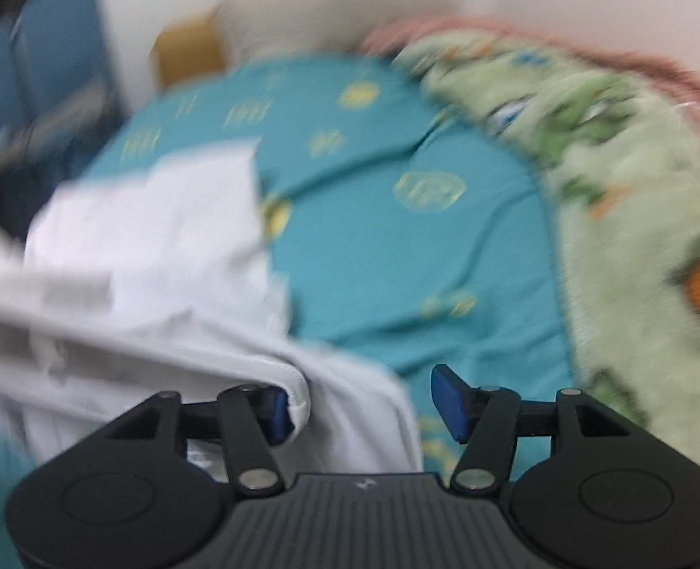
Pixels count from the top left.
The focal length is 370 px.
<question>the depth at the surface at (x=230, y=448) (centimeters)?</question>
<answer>6.7 centimeters.</answer>
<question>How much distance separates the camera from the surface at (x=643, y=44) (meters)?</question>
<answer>0.418 meters.</answer>
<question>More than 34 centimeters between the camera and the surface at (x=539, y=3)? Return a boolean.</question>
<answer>True</answer>
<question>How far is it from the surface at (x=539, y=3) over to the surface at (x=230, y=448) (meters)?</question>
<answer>1.074 meters.</answer>
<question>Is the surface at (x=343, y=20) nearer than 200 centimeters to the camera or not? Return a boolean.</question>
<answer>True</answer>
